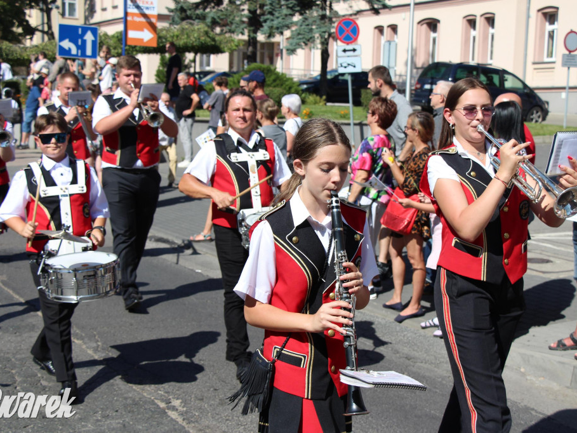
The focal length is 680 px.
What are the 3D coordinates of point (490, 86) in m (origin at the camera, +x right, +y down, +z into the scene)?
(6.48, -4.18, 21.58)

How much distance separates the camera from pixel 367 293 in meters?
2.85

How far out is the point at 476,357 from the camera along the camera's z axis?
3196mm

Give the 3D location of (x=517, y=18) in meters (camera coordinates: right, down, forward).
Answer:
(11.04, -9.53, 32.47)

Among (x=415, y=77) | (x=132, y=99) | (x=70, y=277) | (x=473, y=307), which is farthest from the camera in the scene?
(x=415, y=77)

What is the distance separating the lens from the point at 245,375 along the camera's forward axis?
2847 mm

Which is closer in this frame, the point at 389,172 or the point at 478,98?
the point at 478,98

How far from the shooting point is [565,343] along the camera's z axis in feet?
17.9

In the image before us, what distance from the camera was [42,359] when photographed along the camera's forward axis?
201 inches

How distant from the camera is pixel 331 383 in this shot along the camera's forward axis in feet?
9.13

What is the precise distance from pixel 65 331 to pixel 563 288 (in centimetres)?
512

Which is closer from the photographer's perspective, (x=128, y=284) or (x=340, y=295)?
(x=340, y=295)

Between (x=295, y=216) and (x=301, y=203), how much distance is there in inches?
2.5

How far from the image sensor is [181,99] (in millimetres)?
15428

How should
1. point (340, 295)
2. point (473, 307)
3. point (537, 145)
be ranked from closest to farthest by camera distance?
point (340, 295) < point (473, 307) < point (537, 145)

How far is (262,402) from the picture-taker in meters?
2.75

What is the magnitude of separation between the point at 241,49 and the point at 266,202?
5215 cm

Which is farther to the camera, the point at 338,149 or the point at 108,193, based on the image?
the point at 108,193

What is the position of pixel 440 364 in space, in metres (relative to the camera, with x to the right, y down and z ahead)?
(1.27, 1.23, 5.61)

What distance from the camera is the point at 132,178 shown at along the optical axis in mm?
6554

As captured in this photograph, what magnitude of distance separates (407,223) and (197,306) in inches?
90.3

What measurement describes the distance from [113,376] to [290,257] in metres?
2.93

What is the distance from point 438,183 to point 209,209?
803 centimetres
